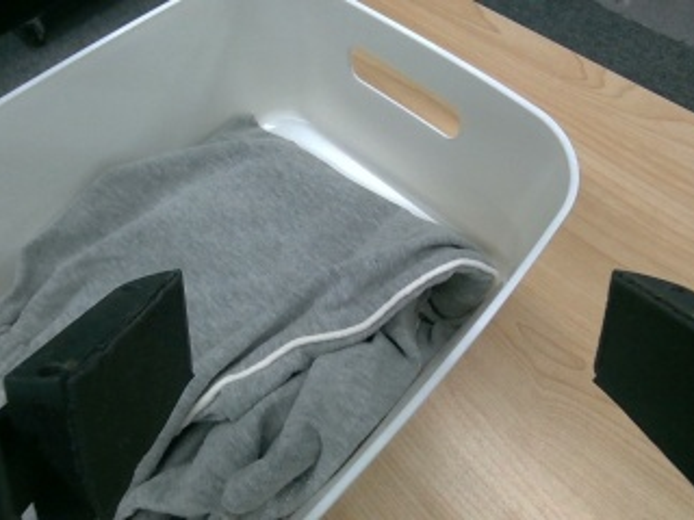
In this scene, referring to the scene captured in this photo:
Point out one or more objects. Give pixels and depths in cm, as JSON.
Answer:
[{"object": "garment", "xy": [252, 250], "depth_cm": 22.3}]

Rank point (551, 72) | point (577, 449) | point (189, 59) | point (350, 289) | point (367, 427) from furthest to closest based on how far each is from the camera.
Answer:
point (551, 72) > point (189, 59) > point (577, 449) > point (350, 289) > point (367, 427)

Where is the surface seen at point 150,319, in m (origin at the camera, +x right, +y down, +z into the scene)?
(-0.032, 0.010, 0.078)

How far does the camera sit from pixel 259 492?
13.2 cm

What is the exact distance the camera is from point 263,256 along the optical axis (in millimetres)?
221

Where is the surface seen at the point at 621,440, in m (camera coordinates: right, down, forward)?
(0.123, 0.081, 0.209)

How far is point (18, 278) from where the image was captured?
22.0cm

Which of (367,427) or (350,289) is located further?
(350,289)

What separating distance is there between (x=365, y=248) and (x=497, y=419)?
10.0 centimetres

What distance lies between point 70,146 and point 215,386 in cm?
14.9

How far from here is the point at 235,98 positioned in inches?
11.05

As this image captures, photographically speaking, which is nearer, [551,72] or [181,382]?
[181,382]

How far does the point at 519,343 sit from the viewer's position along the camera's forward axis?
23.2cm

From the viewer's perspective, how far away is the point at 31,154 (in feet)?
0.70

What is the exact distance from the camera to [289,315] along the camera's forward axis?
0.538ft

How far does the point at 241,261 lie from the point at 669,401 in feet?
0.58

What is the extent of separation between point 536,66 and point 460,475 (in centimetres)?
26.5

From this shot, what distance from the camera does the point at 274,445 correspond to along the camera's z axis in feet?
0.45
